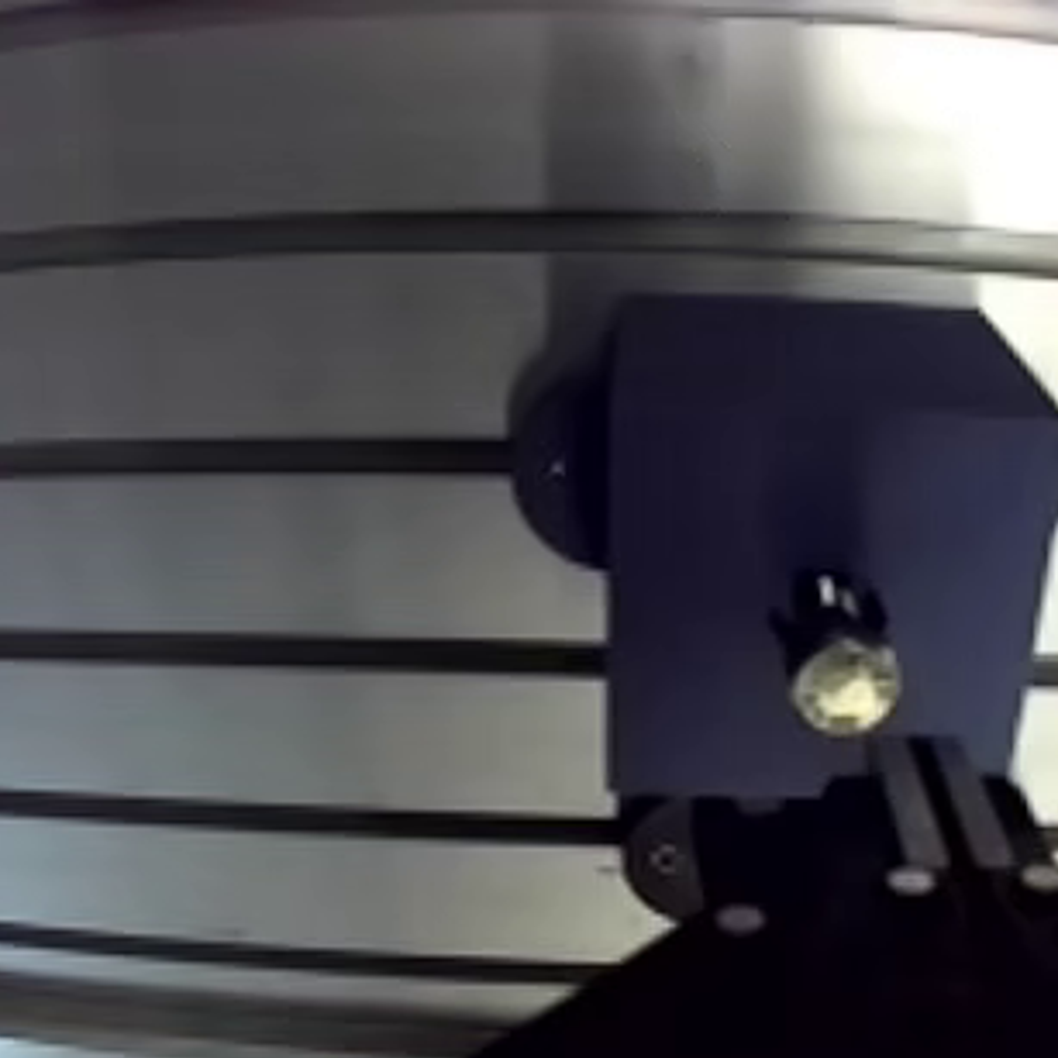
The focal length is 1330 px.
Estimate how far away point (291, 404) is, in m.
0.27
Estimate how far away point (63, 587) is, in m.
0.29
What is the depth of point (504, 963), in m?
0.36
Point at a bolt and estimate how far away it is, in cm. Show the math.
Location: (839, 663)
Opposite edges: (786, 666), (890, 643)
Size in the image = √((890 − 786)² + (666 − 643)²) = 107 px
Real size ≈ 1.6 cm
Depth = focal length × real size ÷ size in the image = 1330 × 1.6 ÷ 107 = 19.9 cm
